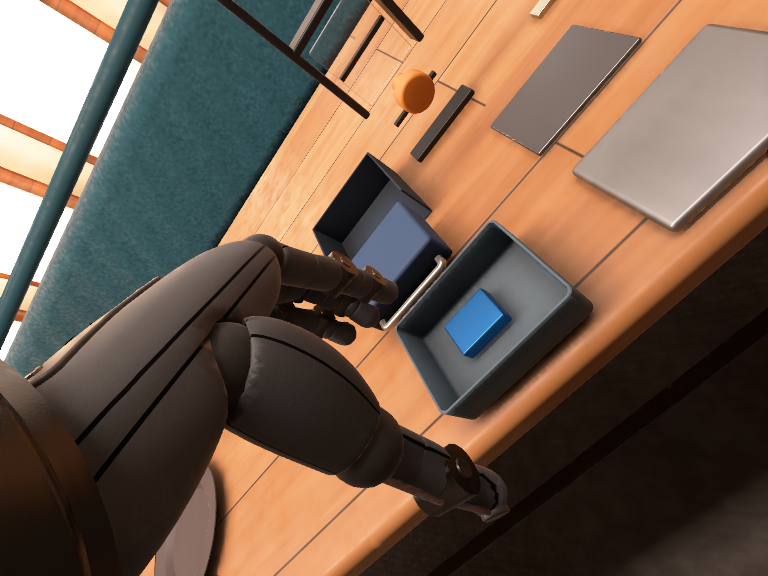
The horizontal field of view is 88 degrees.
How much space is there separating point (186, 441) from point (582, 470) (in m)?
0.934

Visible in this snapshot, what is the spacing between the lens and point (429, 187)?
56.2 cm

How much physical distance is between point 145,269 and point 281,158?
133.7cm

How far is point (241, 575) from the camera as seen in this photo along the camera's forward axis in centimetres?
58.2

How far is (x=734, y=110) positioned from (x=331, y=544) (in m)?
0.580

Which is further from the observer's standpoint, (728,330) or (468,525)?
(468,525)

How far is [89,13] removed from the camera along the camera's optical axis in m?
1.794

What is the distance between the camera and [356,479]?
0.294 feet

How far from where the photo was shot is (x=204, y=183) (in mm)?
1822

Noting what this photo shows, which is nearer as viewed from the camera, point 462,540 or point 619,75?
point 619,75

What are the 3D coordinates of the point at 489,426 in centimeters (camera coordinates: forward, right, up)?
(38.2, 10.1, -13.3)

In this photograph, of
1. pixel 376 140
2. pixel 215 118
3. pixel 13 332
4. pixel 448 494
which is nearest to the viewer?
pixel 448 494

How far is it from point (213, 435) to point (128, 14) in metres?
1.901

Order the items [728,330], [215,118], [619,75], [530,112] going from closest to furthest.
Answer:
[619,75] < [530,112] < [728,330] < [215,118]

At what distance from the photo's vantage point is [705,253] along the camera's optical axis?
1.010 feet

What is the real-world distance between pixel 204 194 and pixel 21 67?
3.131 ft

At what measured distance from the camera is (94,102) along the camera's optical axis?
1.537 metres

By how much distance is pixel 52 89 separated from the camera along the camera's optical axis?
1.857 m

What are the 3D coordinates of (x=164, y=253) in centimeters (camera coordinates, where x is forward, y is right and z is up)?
(195.5, -107.6, 16.9)

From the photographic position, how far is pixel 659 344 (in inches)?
37.88

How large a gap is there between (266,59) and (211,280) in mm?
1838

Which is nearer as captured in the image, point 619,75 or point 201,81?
point 619,75

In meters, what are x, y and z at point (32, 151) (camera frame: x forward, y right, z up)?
(2.121, -1.868, 0.726)
